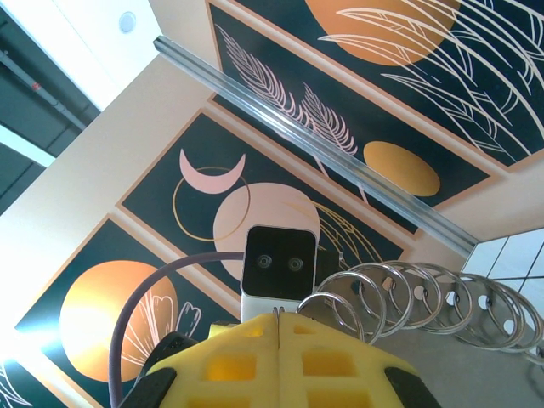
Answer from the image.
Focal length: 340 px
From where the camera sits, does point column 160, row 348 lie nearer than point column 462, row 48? Yes.
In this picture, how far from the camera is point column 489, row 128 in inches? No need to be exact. 19 inches.
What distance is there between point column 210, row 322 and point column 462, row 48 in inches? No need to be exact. 26 inches.
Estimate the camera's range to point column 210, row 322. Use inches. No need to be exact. 29 inches.
